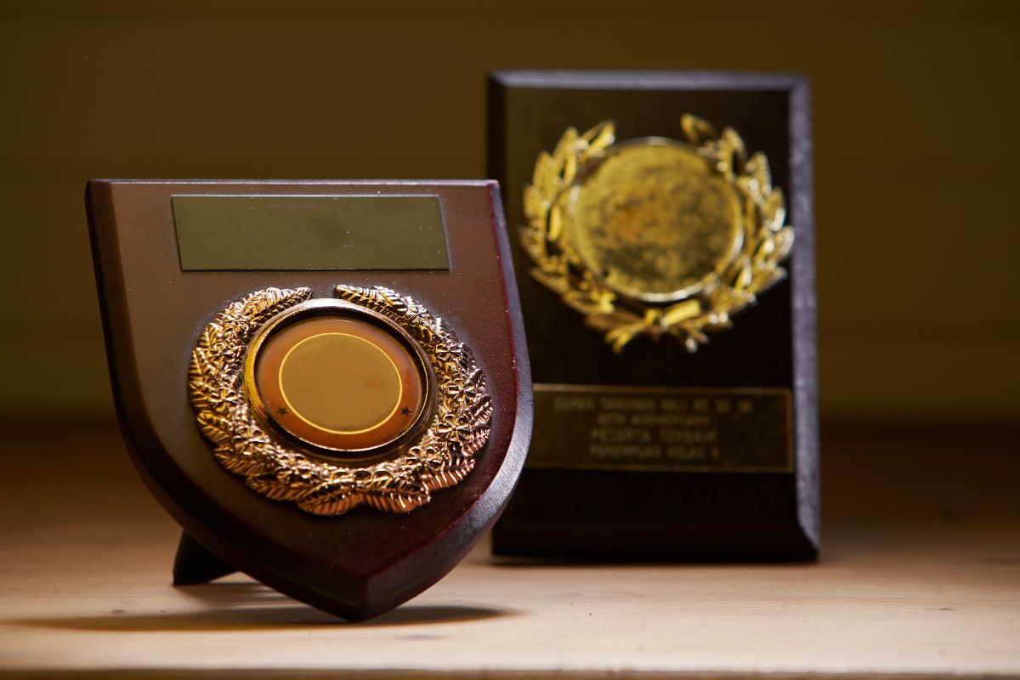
depth of the engraved brass nameplate at column 309, row 231 (cm) ... 50.8
greater camera distance (the circular gold medallion insert at column 654, row 221, the black ring around medallion at column 340, row 377) ... circular gold medallion insert
estimated depth of the point at column 388, row 544 (cm) ... 47.2
depth reading for the dark wood rectangular plaque at column 660, row 393 (cm) ... 60.0
d(the engraved brass nameplate at column 309, row 231, the gold wreath on dark plaque at column 340, row 398) (cm) ... 4.8
distance from camera to the gold wreath on dark plaque at column 340, row 398 (cm) ... 48.3
dist the black ring around medallion at column 340, row 377 to the point at column 148, row 398 (cm) ... 4.5
